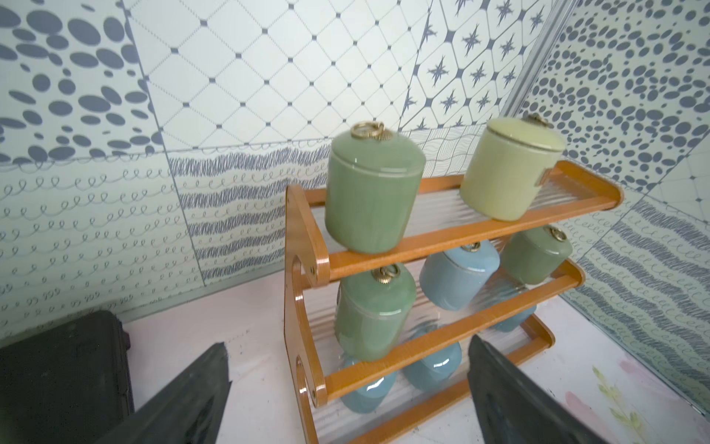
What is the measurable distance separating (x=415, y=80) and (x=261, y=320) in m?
0.507

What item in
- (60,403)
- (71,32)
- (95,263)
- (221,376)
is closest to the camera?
(221,376)

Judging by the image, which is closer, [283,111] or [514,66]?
[283,111]

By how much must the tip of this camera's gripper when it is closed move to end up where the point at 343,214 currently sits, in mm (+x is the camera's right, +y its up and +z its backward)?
(-5, 51, -96)

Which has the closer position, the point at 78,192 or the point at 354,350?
the point at 354,350

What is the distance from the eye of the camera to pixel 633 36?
49.1cm

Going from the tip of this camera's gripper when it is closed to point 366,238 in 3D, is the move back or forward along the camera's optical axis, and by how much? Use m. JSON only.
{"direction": "forward", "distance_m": 0.100}

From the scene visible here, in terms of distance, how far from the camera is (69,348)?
318 millimetres

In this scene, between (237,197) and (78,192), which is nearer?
(78,192)

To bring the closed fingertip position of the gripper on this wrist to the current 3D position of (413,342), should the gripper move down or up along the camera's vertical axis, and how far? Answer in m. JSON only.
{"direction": "down", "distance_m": 0.094}

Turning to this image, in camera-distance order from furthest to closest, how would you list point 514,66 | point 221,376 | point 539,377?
point 514,66 > point 539,377 > point 221,376

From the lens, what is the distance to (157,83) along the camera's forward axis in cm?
28.8

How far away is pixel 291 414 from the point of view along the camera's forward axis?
0.360 meters

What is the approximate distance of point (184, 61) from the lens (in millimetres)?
289

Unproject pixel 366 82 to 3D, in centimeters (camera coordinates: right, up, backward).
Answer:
(2.8, 21.3, -42.5)

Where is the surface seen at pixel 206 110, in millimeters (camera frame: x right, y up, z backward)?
(-188, 130, -327)

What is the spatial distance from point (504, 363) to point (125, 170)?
426 millimetres

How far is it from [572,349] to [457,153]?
492mm

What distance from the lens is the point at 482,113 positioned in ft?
2.152

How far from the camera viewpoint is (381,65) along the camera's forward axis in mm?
422

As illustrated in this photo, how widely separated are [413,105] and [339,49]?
0.206 metres

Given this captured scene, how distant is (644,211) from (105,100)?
935 millimetres

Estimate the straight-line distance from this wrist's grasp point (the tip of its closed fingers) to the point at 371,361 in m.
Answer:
0.211

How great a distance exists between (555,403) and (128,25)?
0.403 meters

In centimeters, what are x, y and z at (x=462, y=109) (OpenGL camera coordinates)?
(27.1, 24.0, -60.3)

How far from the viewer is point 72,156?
0.939 feet

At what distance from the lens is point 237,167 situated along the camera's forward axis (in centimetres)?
39.4
